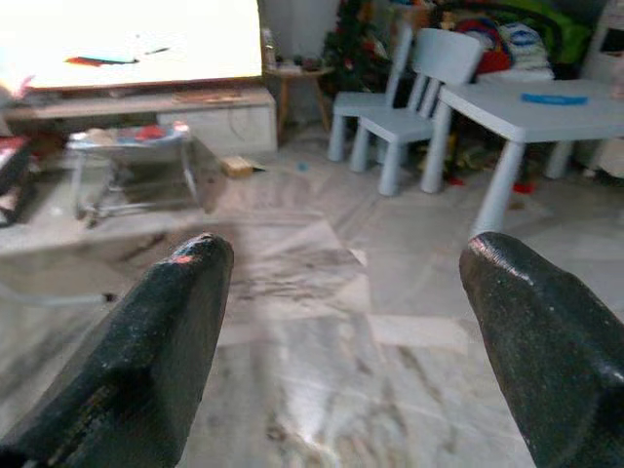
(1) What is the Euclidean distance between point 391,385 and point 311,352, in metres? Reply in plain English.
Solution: A string stretched from point 391,385 to point 311,352 would measure 0.217 m.
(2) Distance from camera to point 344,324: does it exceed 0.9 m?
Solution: yes
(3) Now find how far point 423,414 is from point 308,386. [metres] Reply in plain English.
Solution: Point 308,386 and point 423,414 are 0.273 m apart.
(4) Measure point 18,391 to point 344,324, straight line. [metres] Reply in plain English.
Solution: The direct distance between point 18,391 and point 344,324 works out to 0.806 m.
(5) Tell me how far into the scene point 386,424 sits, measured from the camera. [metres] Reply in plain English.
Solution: Point 386,424 appears at a camera distance of 0.892 m.
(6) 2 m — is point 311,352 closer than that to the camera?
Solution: yes
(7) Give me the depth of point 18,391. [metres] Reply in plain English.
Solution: Point 18,391 is at a depth of 0.928 m.
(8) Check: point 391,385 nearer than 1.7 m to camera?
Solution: yes
